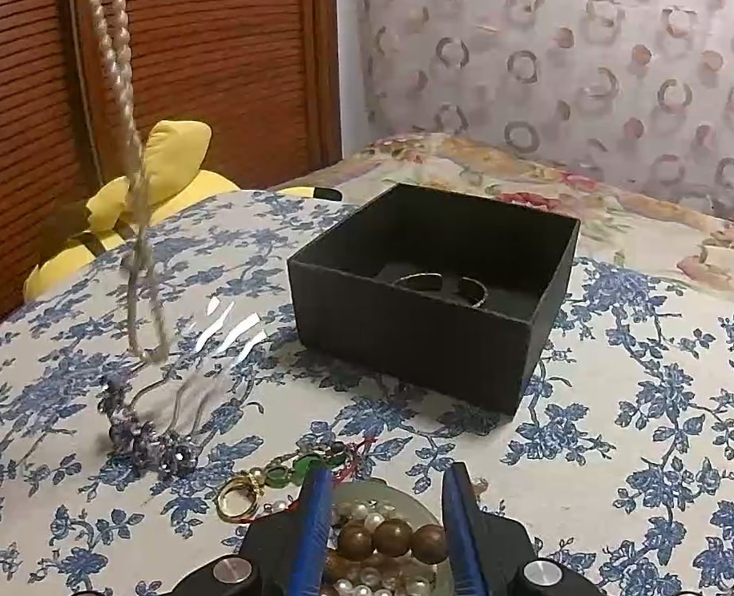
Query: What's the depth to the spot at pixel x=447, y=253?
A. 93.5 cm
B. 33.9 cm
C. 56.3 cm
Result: B. 33.9 cm
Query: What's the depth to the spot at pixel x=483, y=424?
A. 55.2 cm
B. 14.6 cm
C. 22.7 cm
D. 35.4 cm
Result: C. 22.7 cm
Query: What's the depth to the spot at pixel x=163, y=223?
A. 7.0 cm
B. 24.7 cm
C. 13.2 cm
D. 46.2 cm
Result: D. 46.2 cm
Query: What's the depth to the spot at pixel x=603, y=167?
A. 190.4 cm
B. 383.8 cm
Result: A. 190.4 cm
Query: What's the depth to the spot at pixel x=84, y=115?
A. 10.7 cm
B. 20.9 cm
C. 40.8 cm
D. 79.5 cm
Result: D. 79.5 cm
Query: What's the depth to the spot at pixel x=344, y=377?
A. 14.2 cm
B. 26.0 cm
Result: B. 26.0 cm
